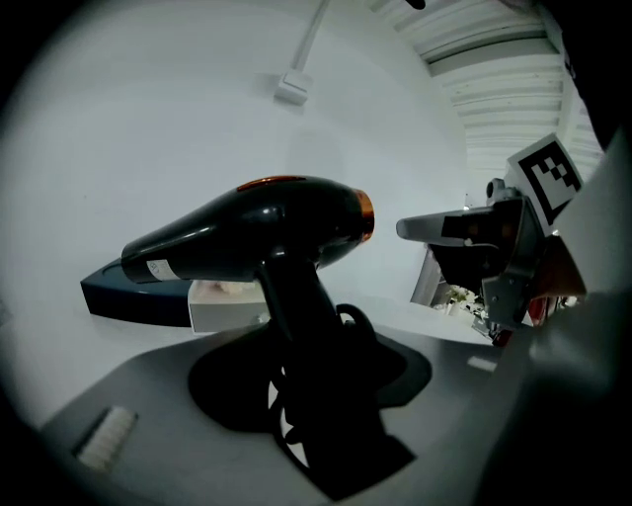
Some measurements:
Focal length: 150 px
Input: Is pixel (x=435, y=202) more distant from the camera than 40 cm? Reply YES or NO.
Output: YES
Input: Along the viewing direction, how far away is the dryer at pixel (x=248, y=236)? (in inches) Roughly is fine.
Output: about 4 in
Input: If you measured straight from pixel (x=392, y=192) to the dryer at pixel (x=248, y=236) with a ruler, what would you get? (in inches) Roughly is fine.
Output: about 25 in
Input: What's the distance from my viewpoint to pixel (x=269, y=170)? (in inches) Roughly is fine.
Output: about 13 in
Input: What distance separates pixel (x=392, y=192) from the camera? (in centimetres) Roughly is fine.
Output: about 57 cm
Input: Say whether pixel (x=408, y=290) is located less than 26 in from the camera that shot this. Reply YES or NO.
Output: NO
